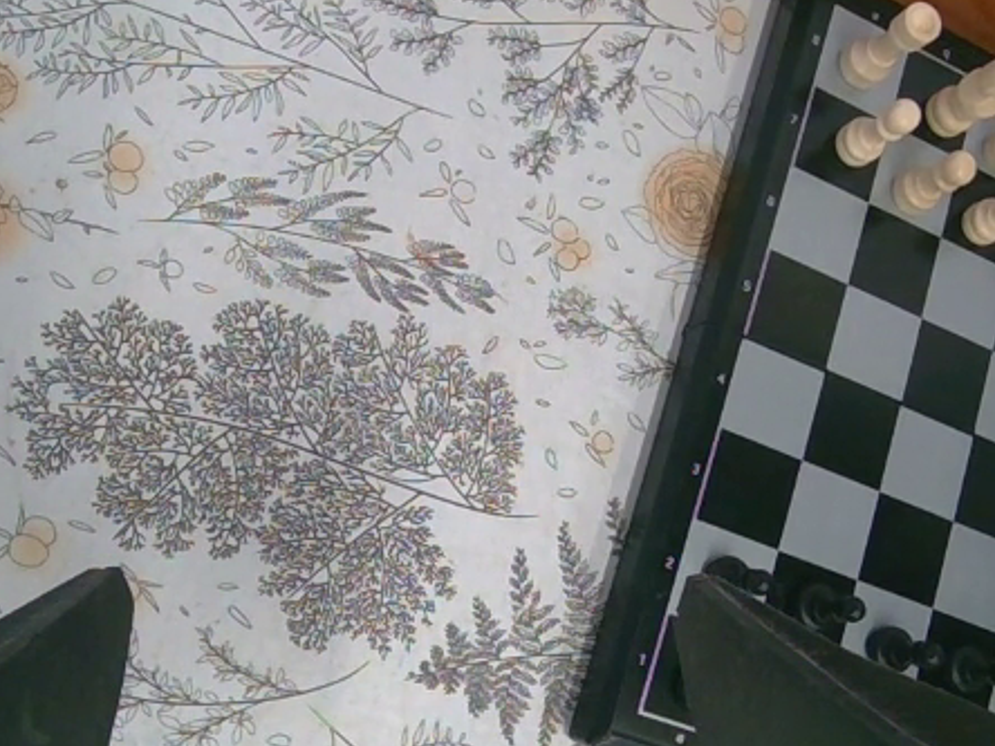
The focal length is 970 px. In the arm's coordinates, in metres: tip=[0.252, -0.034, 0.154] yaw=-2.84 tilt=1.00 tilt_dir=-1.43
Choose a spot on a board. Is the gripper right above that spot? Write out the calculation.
Board: at (973, 446)
Where the gripper would land: (295, 587)
Gap right in the image ≈ 0.235 m
Gap up in the image ≈ 0.048 m
Image right, in the arm's axes = (cos(yaw), sin(yaw)) = (cos(-2.84), sin(-2.84)) = (-0.955, -0.297)
Image up, in the arm's axes = (-sin(yaw), cos(yaw)) = (0.297, -0.955)
Move = gap right × image right + gap up × image up = 0.235 × (-0.955, -0.297) + 0.048 × (0.297, -0.955) = (-0.210, -0.116) m
Target = tip + move = (0.252, -0.034) + (-0.210, -0.116) = (0.042, -0.150) m
Length of the move = √((-0.210)² + (-0.116)²) = 0.240 m
Lined up (within 0.02 m)? 0.240 ≥ 0.02, so no
